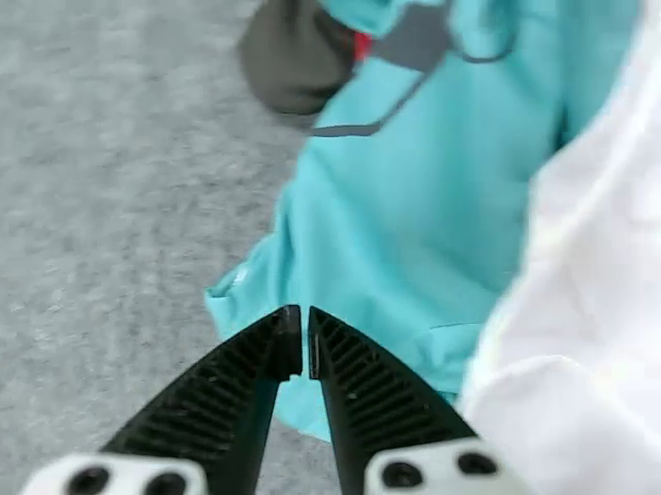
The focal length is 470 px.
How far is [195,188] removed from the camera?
9.07 inches

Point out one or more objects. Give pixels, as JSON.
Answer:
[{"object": "teal shirt", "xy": [413, 226]}]

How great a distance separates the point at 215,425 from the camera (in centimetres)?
8.8

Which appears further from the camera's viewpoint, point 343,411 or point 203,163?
point 203,163

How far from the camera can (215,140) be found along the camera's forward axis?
0.753 ft

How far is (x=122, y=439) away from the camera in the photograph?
83 mm

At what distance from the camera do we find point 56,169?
227 millimetres

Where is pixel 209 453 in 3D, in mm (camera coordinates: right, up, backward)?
(-19, -36, -82)

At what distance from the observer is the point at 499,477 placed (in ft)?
0.246

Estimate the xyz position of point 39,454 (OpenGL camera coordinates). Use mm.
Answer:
(-138, -105, -233)

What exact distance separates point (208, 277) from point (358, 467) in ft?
0.541

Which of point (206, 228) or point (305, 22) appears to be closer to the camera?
point (305, 22)

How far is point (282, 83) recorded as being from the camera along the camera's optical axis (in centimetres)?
20.9

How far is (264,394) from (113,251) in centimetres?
15.6

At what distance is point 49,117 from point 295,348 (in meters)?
0.185

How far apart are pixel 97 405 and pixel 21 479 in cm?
5.4

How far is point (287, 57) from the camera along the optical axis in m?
0.200

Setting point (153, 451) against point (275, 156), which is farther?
point (275, 156)
